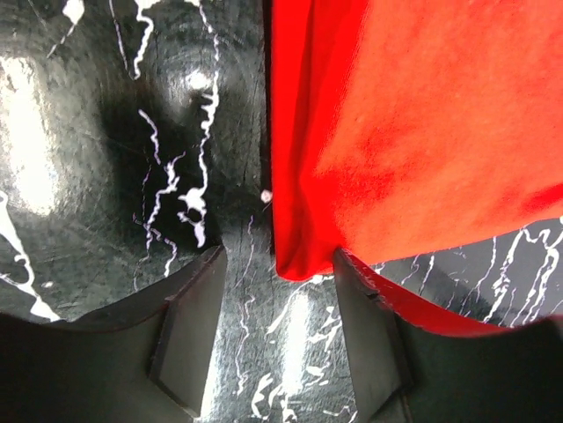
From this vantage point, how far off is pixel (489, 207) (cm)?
It's about 18.4 centimetres away.
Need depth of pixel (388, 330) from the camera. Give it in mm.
It's roughly 80 millimetres from the lens.
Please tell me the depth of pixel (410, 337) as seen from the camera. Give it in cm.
6.7 centimetres or so.
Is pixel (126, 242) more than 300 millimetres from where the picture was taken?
no
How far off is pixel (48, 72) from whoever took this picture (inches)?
The camera is 4.1 inches from pixel (48, 72).
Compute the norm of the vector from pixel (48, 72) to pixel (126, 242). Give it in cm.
Estimated: 6.3 centimetres.
